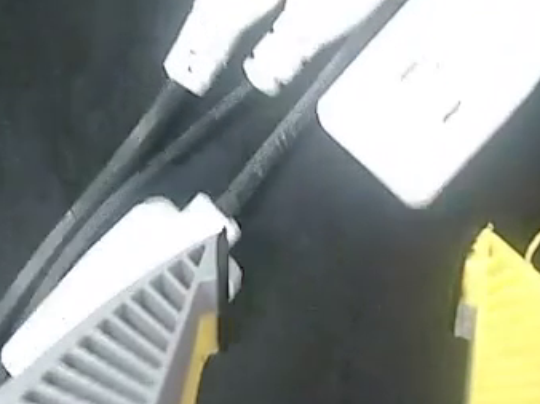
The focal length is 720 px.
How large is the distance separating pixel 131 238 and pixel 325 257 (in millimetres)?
43

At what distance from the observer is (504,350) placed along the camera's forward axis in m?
0.099

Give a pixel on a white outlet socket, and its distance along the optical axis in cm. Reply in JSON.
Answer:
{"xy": [446, 87], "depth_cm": 13.3}

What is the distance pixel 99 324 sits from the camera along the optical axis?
0.345 feet

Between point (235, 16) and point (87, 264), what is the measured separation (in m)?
0.062

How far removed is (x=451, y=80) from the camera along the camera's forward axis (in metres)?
0.133

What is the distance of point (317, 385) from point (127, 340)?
0.076m

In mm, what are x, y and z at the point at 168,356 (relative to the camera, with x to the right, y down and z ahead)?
(-14, 21, 100)

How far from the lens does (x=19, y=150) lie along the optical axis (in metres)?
0.169

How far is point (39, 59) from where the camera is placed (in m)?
0.165

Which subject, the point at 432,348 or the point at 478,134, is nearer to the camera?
the point at 478,134

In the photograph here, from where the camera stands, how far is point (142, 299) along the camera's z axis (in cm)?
11.2

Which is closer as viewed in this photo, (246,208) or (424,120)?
(424,120)

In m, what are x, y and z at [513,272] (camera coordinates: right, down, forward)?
(0.039, 0.011, 0.117)

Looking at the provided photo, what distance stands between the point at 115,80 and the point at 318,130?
4.7 centimetres

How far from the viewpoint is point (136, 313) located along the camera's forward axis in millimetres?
107

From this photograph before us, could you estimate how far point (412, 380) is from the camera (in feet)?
0.540

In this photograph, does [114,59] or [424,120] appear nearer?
[424,120]
